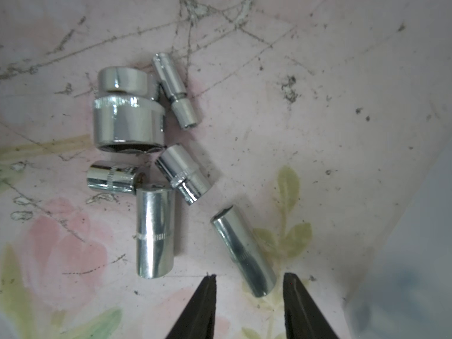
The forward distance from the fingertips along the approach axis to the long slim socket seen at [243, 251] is 15 mm.
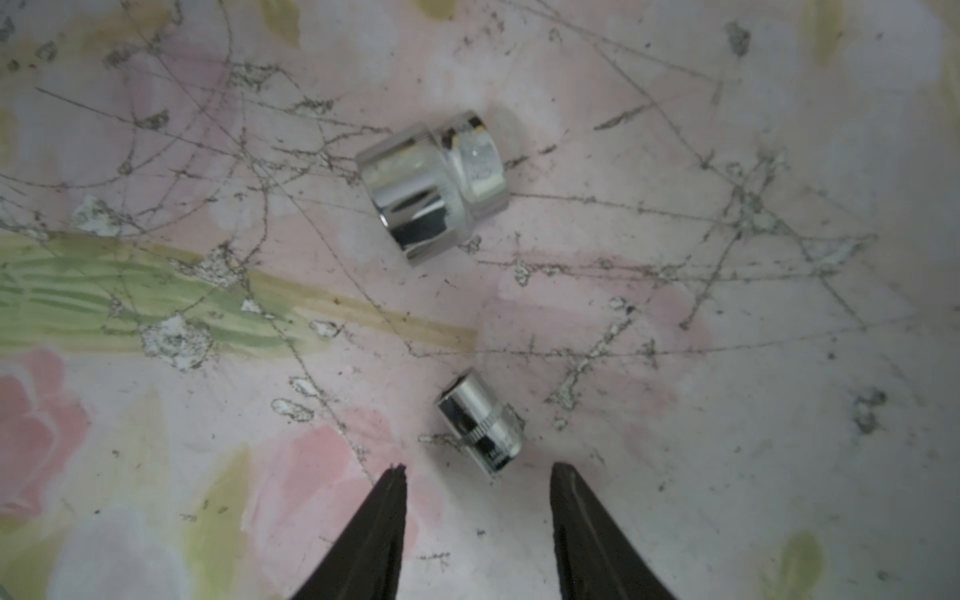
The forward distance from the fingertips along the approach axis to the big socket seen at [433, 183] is 20 mm.
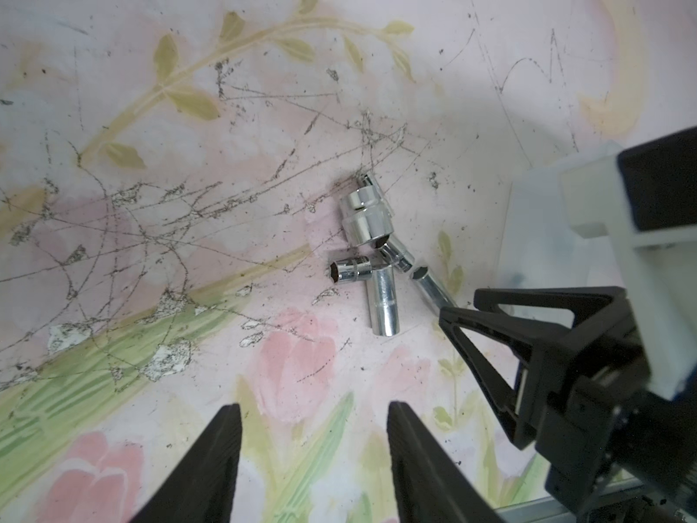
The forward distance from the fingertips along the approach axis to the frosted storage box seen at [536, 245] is 194 mm.
